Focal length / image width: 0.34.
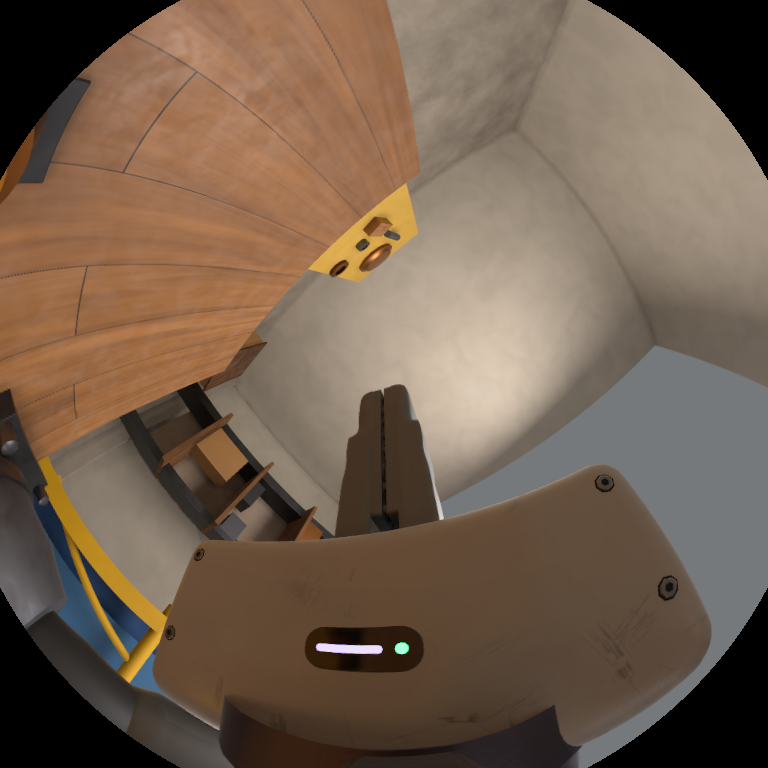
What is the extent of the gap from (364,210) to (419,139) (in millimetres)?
1677

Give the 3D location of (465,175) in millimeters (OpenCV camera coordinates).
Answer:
(863, -2207, 2063)

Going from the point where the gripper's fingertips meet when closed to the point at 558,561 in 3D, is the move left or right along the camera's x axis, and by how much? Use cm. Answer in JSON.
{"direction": "right", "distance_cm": 2.5}

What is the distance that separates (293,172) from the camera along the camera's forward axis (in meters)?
0.298

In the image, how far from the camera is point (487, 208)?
2142 millimetres

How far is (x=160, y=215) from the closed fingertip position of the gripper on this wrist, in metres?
0.347

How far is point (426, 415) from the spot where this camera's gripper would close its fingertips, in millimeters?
2845

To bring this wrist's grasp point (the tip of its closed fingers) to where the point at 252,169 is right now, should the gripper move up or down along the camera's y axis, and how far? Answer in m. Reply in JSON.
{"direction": "up", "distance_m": 0.294}

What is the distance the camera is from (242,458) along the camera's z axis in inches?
81.67

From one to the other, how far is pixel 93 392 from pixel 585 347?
353.8 cm

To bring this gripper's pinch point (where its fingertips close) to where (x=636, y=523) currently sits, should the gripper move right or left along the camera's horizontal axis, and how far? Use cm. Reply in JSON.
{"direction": "right", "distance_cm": 4.0}

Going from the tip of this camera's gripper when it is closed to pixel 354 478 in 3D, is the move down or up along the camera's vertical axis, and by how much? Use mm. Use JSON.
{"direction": "down", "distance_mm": 26}

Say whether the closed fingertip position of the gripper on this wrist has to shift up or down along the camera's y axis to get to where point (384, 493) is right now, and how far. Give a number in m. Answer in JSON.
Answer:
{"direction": "down", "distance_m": 0.029}

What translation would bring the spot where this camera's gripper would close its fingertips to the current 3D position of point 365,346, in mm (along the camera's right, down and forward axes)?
(-203, -411, 2678)

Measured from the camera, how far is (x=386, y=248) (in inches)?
57.85

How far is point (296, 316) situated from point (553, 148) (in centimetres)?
354.0

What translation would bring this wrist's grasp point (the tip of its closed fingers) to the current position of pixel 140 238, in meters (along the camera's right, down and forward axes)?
(-0.304, -0.183, 0.041)

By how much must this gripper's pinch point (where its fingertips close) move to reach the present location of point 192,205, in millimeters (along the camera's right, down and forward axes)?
(-249, -233, 71)

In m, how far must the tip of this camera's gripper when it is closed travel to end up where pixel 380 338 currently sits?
2.668

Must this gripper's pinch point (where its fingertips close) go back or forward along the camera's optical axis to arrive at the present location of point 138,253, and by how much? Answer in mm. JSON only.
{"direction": "forward", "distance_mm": 55}
